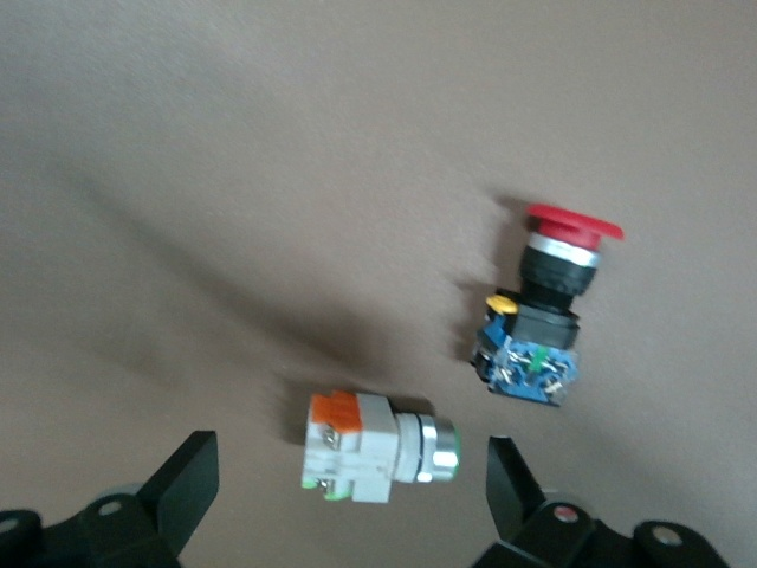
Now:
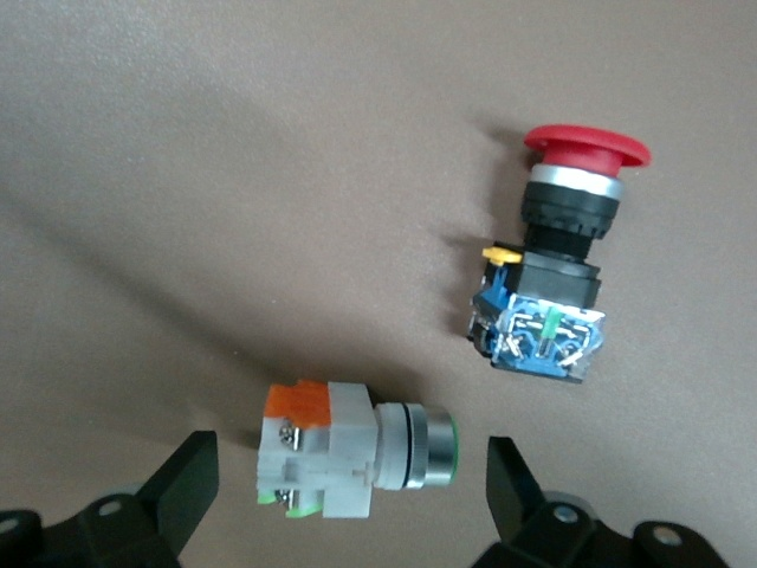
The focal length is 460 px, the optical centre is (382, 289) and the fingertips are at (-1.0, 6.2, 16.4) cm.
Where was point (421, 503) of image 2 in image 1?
[429, 493]
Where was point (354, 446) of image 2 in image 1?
[379, 448]
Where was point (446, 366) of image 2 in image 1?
[452, 385]
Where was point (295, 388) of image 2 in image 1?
[332, 399]
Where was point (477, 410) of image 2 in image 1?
[476, 421]
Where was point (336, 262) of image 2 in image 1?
[368, 298]
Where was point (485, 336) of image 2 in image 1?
[485, 365]
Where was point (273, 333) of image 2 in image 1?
[315, 352]
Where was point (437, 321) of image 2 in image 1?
[447, 348]
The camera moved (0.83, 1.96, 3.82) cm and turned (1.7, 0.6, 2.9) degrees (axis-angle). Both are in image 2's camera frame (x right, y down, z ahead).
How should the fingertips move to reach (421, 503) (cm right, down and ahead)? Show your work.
In image 1: (429, 493)
Lens distortion: small, but the parallax is too slight for a reliable depth
Depth by eye ≈ 17.8 cm
Right of the camera = (x - centre x) · depth / focal length = (421 - 382) · 17.8 / 460 = 1.5 cm
Down from the camera = (y - centre y) · depth / focal length = (503 - 289) · 17.8 / 460 = 8.3 cm
From the fingertips = (right, down, depth) - fingertips = (1.5, 8.3, 17.8) - (-1.0, 6.2, 16.4) = (2.5, 2.1, 1.4) cm
Between the fingers? no
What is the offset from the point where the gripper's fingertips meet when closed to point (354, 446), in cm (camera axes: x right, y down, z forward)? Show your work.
In image 1: (379, 448)
Lens distortion: small
Without the rotation = (379, 448) rotated by (-1.7, -0.6, -2.9) degrees = (383, 464)
Parallax in x = 383 - 354 = 29 px
Pixels from centre = 383 - 382 = 1 px
Depth = (focal length · move right - pixels from centre · move ahead) / parallax = (460 · 0.83 - 1 · 3.82) / 29 = (381.8 - 3.82) / 29 = 377.98 / 29 = 13.0 cm
Right of the camera = (x - centre x) · depth / focal length = (354 - 382) · 13.0 / 460 = -0.8 cm
Down from the camera = (y - centre y) · depth / focal length = (446 - 289) · 13.0 / 460 = 4.4 cm
From the fingertips = (right, down, depth) - fingertips = (-0.8, 4.4, 13.0) - (-1.0, 6.2, 16.4) = (0.2, -1.8, -3.4) cm
Between the fingers? no
